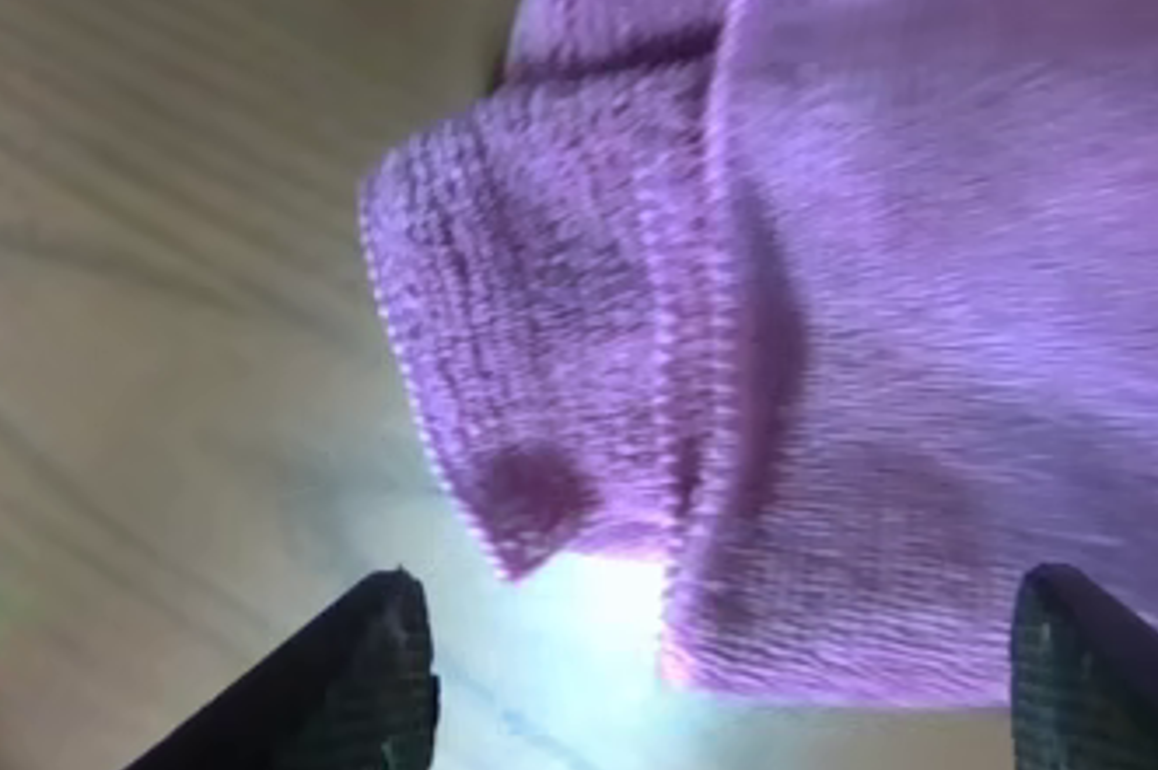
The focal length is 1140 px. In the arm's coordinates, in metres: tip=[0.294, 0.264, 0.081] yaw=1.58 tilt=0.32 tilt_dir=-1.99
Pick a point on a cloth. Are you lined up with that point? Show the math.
Cloth: pixel (1124, 176)
Spot straight below the gripper: (859, 334)
Error right in the image ≈ 0.033 m
Error up in the image ≈ 0.026 m
Image right, in the arm's axes = (cos(yaw), sin(yaw)) = (cos(1.58), sin(1.58)) = (-0.009, 1.000)
Image up, in the arm's axes = (-sin(yaw), cos(yaw)) = (-1.000, -0.009)
Move = error right × image right + error up × image up = 0.033 × (-0.009, 1.000) + 0.026 × (-1.000, -0.009) = (-0.026, 0.033) m
New position = tip + move = (0.294, 0.264) + (-0.026, 0.033) = (0.268, 0.297) m
Distance to move = √((-0.026)² + 0.033²) = 0.042 m
Lined up (within 0.02 m)? 0.042 ≥ 0.02, so no
